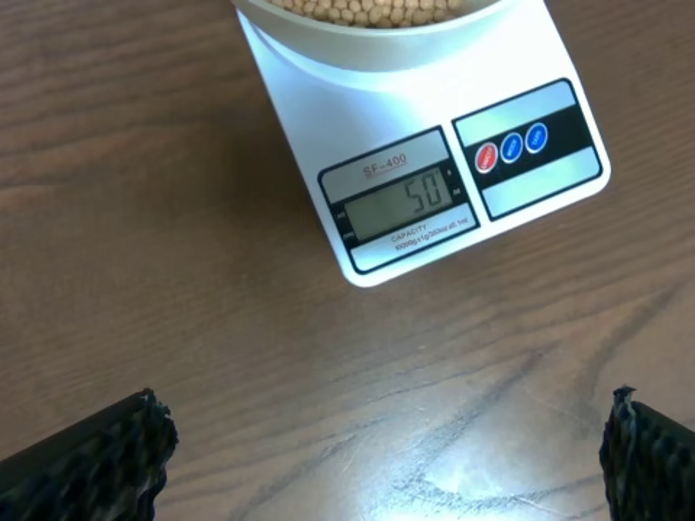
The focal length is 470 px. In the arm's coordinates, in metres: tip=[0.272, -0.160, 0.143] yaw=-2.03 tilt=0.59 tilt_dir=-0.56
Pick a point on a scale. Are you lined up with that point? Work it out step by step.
Scale: at (448, 149)
Going straight down, the gripper lands at: (368, 363)
Gap right in the picture ≈ 0.037 m
Gap up in the picture ≈ 0.108 m
Picture right, in the arm's axes = (cos(yaw), sin(yaw)) = (cos(-2.03), sin(-2.03)) = (-0.443, -0.896)
Picture up, in the arm's axes = (-sin(yaw), cos(yaw)) = (0.896, -0.443)
Move = gap right · picture right + gap up · picture up = 0.037 · (-0.443, -0.896) + 0.108 · (0.896, -0.443) = (0.080, -0.081) m
New position = tip + move = (0.272, -0.160) + (0.080, -0.081) = (0.352, -0.241) m
Length of the move = √(0.080² + (-0.081)²) = 0.114 m
Lined up (within 0.02 m)? 0.114 ≥ 0.02, so no
